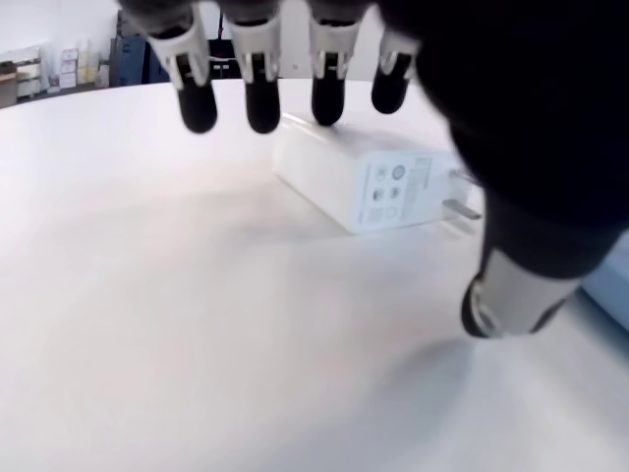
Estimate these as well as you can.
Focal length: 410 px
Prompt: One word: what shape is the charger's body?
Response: Rectangular

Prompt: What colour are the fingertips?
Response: The fingertips are black.

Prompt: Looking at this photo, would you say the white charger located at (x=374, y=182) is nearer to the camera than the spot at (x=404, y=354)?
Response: No.

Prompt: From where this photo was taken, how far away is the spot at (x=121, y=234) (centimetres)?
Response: 12.1 cm.

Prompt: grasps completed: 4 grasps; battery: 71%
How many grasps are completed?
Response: 4 grasps

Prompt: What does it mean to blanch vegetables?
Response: Boil briefly, then cool in ice water

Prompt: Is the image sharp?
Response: No, the image looks soft and somewhat blurry.

